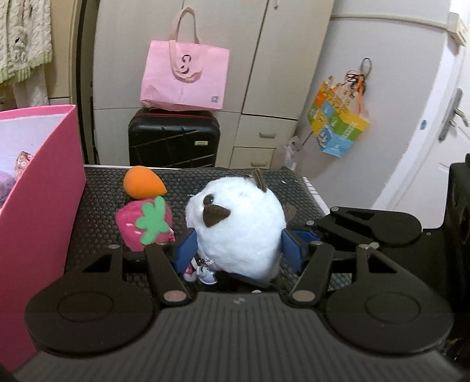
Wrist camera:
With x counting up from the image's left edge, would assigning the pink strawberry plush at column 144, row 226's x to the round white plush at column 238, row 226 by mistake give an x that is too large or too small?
too small
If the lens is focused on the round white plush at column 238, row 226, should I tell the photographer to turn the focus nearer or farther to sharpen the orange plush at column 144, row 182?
farther
